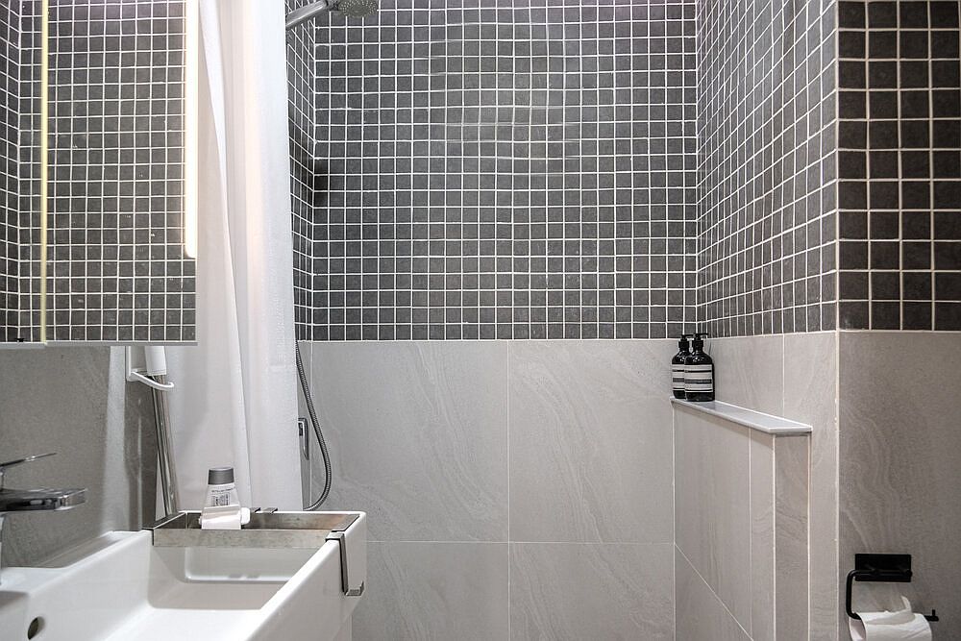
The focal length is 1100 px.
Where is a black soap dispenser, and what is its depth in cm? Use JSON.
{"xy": [699, 372], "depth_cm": 321.8}
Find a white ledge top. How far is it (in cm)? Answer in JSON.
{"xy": [748, 417], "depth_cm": 265.8}
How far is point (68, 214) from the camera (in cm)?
212.5
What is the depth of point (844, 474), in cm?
226.5
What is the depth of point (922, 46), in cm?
229.3
